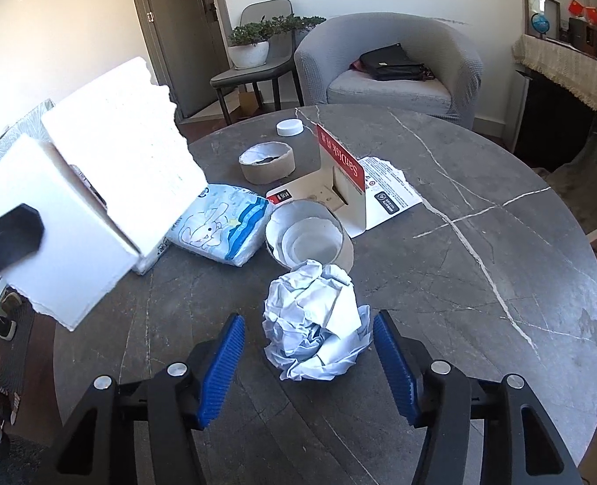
The spot at (153,363) appears at a camera distance of 13.3 centimetres.
The image puts the spot at (199,272) at a depth of 17.5 centimetres.
The scene depth at the spot at (396,191) is 18.6 centimetres.
In camera coordinates, the spot at (207,158) has a depth of 29.2 centimetres.
